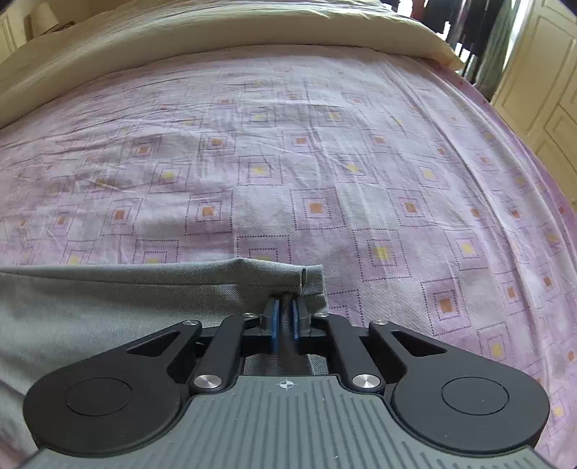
**does the bed located at (325, 162) exceed 31 centimetres in distance from the camera
1) Yes 2) No**
2) No

**Which lies at a shorter distance from the camera: the spot at pixel (441, 41) or the spot at pixel (313, 256)?
1) the spot at pixel (313, 256) 2) the spot at pixel (441, 41)**
1) the spot at pixel (313, 256)

**Checking: how far is the spot at pixel (60, 289) from my camera right now?
1) 6 centimetres 2) 15 centimetres 3) 9 centimetres**
2) 15 centimetres

